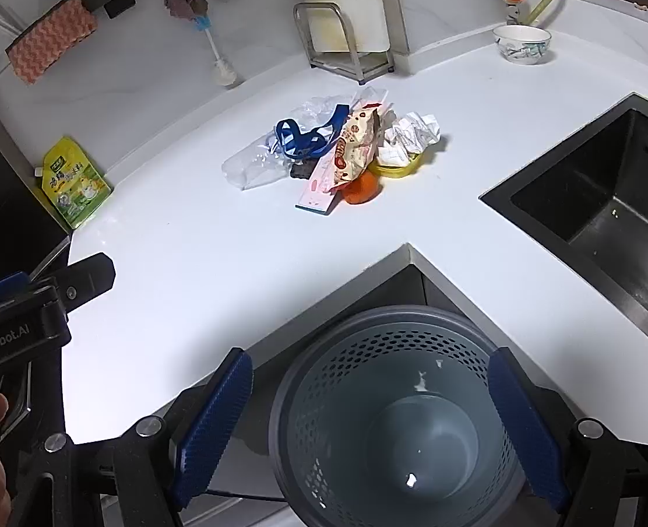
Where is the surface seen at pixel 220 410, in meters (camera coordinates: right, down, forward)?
(-0.030, 0.041, 0.094)

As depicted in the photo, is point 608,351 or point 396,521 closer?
point 608,351

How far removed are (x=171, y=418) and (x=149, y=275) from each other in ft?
1.385

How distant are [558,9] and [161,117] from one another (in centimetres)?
86.6

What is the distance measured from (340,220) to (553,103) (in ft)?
1.264

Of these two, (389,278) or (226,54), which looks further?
(226,54)

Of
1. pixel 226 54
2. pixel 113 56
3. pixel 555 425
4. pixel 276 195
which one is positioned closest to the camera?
pixel 555 425

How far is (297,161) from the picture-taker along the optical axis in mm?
472

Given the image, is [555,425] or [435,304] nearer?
[555,425]

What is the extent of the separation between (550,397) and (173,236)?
504 mm

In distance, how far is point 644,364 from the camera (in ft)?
0.636

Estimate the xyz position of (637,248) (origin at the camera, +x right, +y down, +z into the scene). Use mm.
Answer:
(531, -28, 439)

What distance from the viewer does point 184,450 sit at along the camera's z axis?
0.073 metres

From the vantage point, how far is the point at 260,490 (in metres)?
0.715

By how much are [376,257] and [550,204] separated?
0.257m

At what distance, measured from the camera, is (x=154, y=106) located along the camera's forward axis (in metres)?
0.654

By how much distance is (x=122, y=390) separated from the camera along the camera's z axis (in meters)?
0.349

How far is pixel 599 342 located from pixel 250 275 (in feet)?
1.147

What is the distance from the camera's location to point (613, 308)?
23.3 cm

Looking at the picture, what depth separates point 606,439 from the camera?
5.7 cm

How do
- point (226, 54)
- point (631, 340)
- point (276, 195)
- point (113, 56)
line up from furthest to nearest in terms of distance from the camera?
point (226, 54) > point (113, 56) > point (276, 195) > point (631, 340)

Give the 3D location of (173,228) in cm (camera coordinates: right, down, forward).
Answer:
(-22.5, -5.1, 50.0)

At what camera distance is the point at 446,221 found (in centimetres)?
35.1
